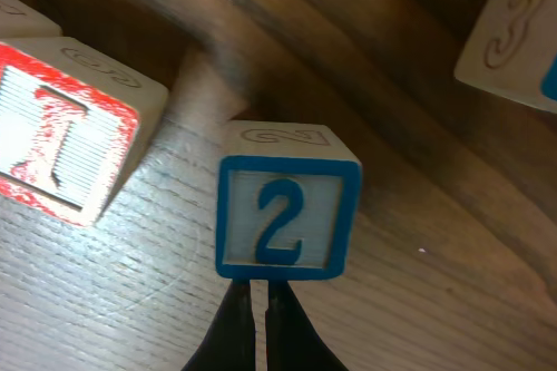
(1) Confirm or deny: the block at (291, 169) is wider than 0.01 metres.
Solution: Yes.
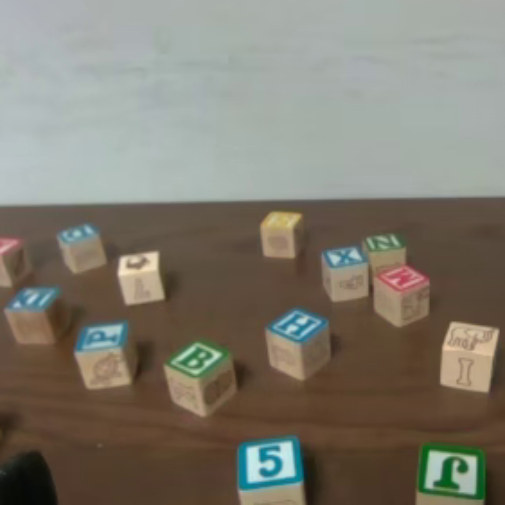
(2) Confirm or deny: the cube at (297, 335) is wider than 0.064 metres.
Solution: No.
